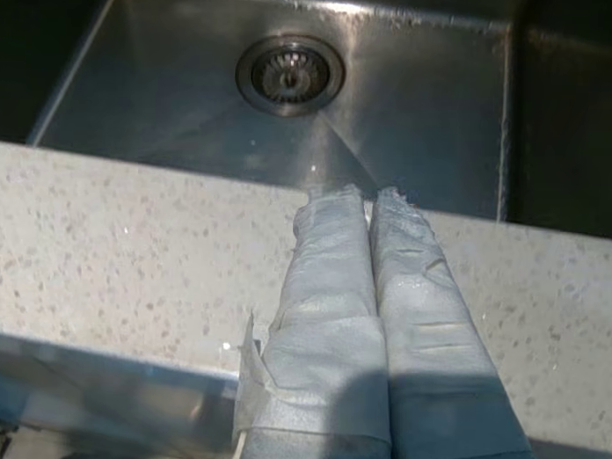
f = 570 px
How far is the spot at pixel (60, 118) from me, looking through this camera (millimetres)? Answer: 595 millimetres
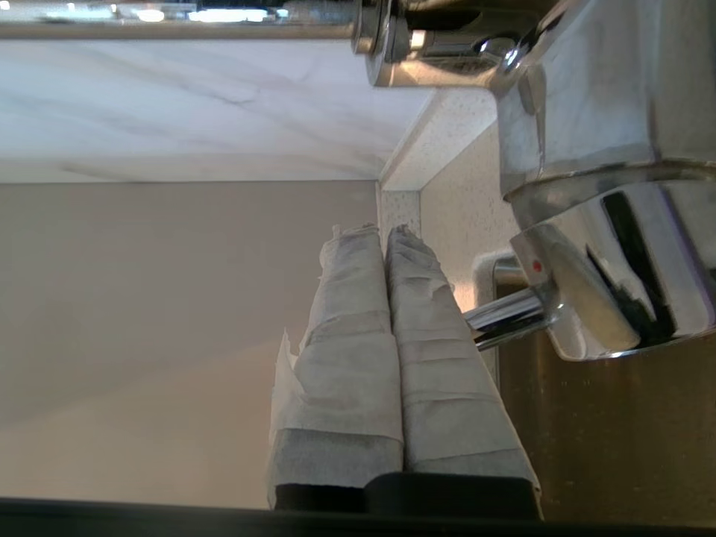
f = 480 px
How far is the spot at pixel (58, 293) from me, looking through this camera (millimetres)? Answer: 493 millimetres
